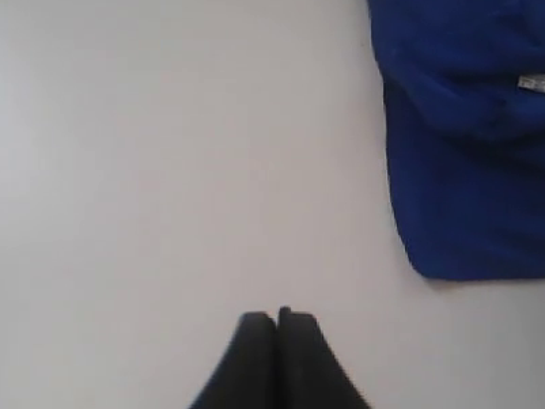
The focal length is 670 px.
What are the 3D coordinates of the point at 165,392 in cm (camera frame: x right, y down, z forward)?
(-6.5, 11.3, 40.7)

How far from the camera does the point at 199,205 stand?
0.46 m

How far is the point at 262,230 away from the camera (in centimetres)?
45.1

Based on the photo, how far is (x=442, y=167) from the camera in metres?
0.46

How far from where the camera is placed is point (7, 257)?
1.466 ft

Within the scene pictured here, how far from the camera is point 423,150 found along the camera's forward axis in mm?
465

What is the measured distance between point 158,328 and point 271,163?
0.450 feet

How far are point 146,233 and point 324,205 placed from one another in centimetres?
12.2

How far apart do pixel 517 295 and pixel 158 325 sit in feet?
0.74

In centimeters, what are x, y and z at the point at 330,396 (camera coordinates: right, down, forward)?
(0.8, 2.5, 8.8)

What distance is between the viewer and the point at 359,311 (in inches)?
16.72

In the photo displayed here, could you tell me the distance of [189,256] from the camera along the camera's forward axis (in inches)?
17.46

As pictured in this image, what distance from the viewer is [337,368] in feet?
0.31

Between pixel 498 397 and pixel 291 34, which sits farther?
pixel 291 34

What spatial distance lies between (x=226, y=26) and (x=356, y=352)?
272 mm

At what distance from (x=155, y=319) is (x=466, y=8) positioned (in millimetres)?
323

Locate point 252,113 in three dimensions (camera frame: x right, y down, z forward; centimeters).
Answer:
(-1.5, -6.7, 49.1)

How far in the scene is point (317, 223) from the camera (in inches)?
17.78

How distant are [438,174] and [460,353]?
120 mm
